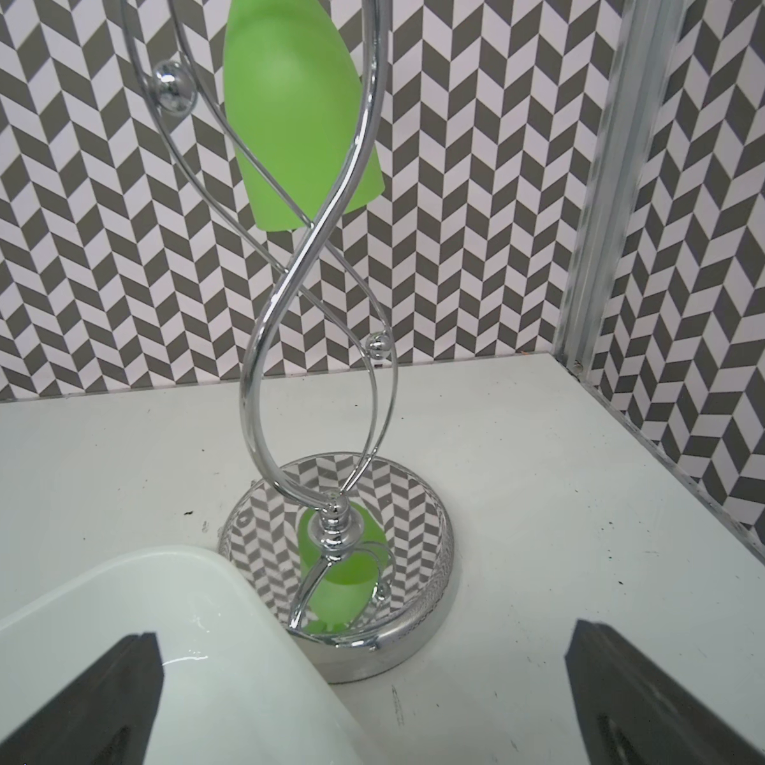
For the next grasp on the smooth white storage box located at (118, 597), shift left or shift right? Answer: Hmm, left.
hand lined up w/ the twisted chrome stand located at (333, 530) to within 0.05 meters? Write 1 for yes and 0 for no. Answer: 0
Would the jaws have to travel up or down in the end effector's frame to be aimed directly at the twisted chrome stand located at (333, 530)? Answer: Shift down.
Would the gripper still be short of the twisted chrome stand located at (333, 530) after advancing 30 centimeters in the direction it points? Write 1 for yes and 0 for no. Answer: 0
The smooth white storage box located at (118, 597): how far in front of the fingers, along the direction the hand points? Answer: Something like 69 millimeters.
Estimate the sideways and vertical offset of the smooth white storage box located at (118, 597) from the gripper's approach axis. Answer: Shift 99 millimeters left and 69 millimeters down.
